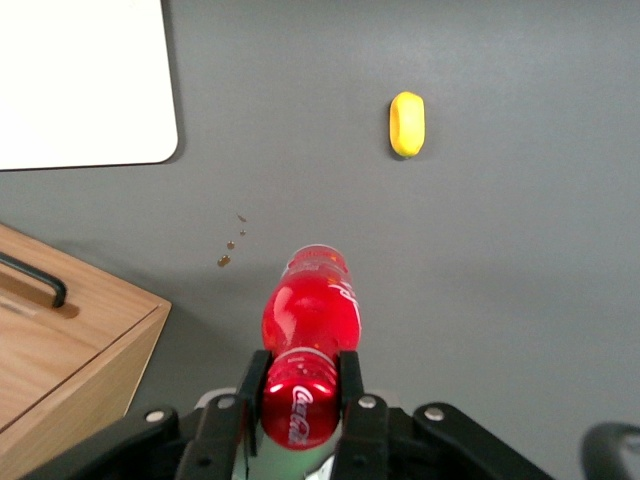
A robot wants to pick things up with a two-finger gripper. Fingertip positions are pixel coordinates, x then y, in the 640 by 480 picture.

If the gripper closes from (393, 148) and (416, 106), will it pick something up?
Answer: No

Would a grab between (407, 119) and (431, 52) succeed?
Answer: No

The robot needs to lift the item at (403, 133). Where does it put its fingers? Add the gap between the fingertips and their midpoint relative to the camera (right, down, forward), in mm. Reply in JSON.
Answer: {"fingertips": [[382, 127], [426, 124]], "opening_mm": 59, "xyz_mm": [109, -155, 522]}

